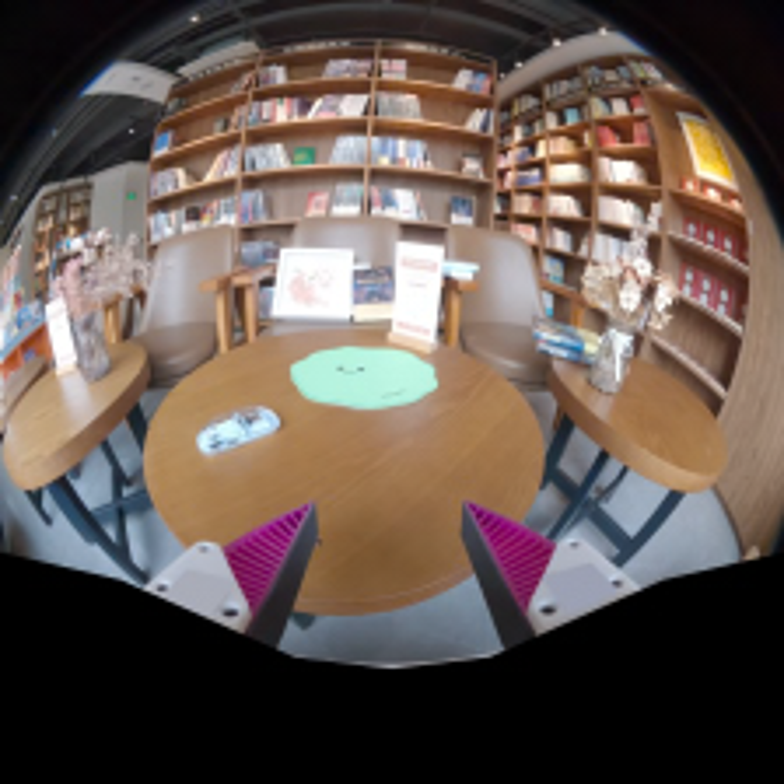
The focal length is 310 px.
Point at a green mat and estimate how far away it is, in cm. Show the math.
Position in the image: (365, 376)
Opposite edges: (292, 378), (435, 378)
Span in pixels = 435 - 292 = 143 px
Actual span ≈ 24.5 cm
Depth = focal length · actual span / span in pixels = 310 · 24.5 / 143 = 53.1 cm
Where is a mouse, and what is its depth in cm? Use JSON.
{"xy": [239, 432], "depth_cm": 34.7}
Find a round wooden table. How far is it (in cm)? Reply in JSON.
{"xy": [351, 474], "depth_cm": 32.7}
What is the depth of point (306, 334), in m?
0.675
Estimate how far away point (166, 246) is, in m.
0.973
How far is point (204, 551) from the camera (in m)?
0.088
